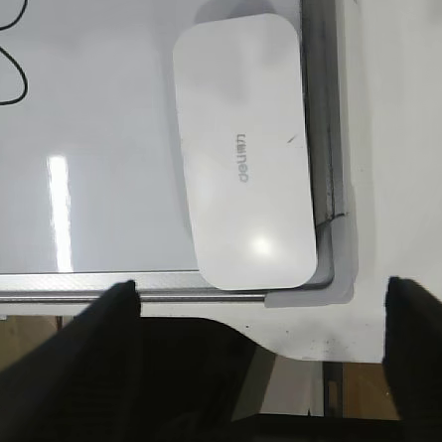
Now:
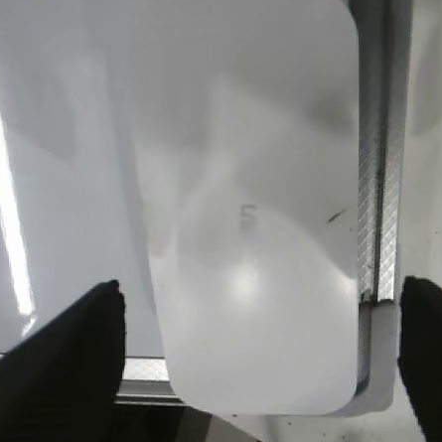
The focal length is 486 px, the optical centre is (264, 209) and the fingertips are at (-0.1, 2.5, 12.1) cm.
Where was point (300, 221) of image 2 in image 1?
[271, 142]
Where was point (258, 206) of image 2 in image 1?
[246, 134]
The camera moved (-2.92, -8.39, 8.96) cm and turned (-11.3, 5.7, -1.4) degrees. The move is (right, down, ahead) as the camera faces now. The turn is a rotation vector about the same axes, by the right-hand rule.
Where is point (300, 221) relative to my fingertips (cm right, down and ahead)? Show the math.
In image 1: (271, 142)
Lens distortion: small
With the camera's turn undone = (271, 142) rotated by (11.3, -5.7, 1.4) degrees = (224, 39)
Shift in y = 39 - 221 = -182 px
Pixels from centre = 39 - 209 = -170 px
Depth = (focal length · move down - pixels from centre · move ahead) / shift = (486 · (-8.39) - (-170) · 8.96) / (-182) = (-4077.54 - (-1523.2)) / (-182) = -2554.34 / (-182) = 14.0 cm
Right of the camera = (x - centre x) · depth / focal length = (300 - 264) · 14.0 / 486 = 1.0 cm
Down from the camera = (y - centre y) · depth / focal length = (221 - 209) · 14.0 / 486 = 0.3 cm
From the fingertips = (right, down, depth) - fingertips = (1.0, 0.3, 14.0) - (-0.1, 2.5, 12.1) = (1.1, -2.2, 1.9) cm
Would the fingertips close on that exact spot? no
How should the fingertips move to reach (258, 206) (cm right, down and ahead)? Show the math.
In image 1: (246, 134)
Lens distortion: small
With the camera's turn undone = (246, 134) rotated by (11.3, -5.7, 1.4) degrees = (198, 29)
Shift in y = 29 - 206 = -177 px
Pixels from centre = 29 - 209 = -180 px
Depth = (focal length · move down - pixels from centre · move ahead) / shift = (486 · (-8.39) - (-180) · 8.96) / (-177) = (-4077.54 - (-1612.8)) / (-177) = -2464.74 / (-177) = 13.9 cm
Right of the camera = (x - centre x) · depth / focal length = (258 - 264) · 13.9 / 486 = -0.2 cm
Down from the camera = (y - centre y) · depth / focal length = (206 - 209) · 13.9 / 486 = -0.1 cm
From the fingertips = (right, down, depth) - fingertips = (-0.2, -0.1, 13.9) - (-0.1, 2.5, 12.1) = (-0.1, -2.6, 1.8) cm
Would the fingertips close on that exact spot? no
